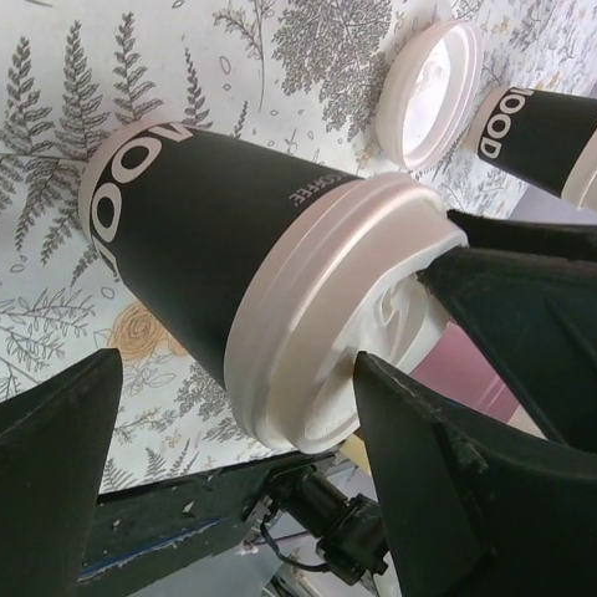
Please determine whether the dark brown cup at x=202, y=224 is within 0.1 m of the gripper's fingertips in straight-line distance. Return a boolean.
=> true
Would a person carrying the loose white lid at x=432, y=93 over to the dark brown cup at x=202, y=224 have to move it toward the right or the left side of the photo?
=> left
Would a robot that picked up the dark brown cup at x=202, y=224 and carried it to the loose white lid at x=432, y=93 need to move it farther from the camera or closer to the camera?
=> farther
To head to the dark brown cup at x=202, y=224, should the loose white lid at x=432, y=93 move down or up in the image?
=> down
